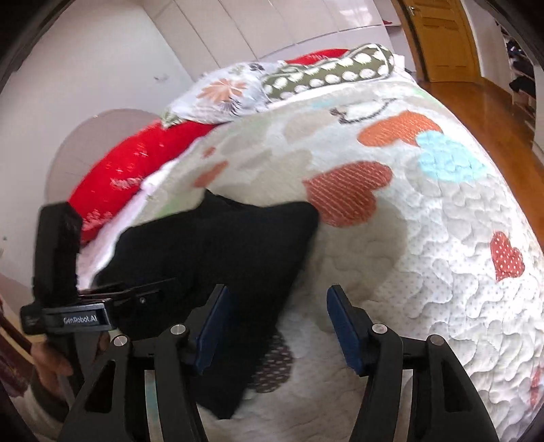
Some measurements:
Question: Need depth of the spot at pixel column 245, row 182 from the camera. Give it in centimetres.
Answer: 29.7 centimetres

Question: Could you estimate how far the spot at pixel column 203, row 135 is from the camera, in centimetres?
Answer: 73.4 centimetres

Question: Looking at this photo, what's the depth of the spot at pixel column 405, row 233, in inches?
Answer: 5.5 inches

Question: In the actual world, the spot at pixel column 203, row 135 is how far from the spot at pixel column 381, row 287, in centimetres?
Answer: 83.0 centimetres

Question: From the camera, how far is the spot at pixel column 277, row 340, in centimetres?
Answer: 13.3 centimetres

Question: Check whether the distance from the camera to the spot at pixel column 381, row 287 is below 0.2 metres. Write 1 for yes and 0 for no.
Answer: 1

